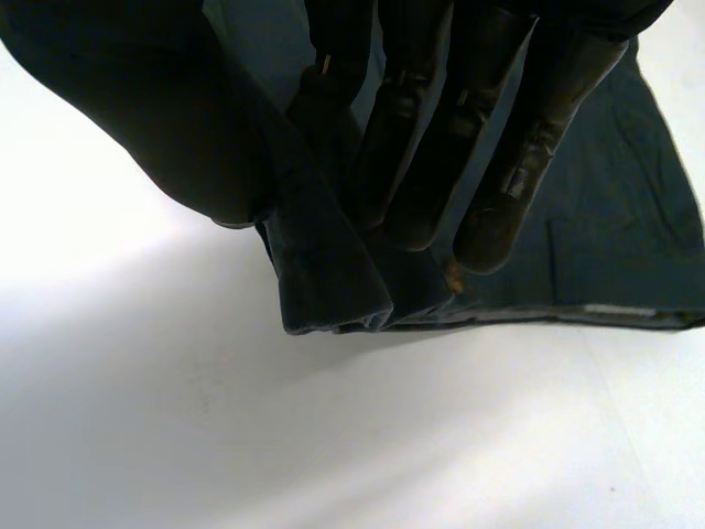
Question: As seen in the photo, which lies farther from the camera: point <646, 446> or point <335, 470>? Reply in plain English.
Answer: The more distant is point <646, 446>.

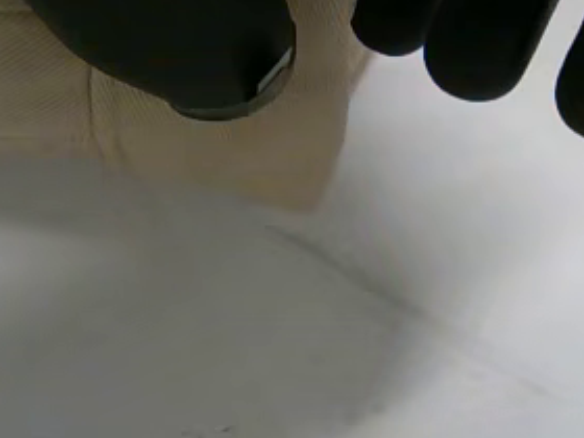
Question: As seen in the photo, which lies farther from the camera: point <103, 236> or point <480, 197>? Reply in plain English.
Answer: The more distant is point <480, 197>.

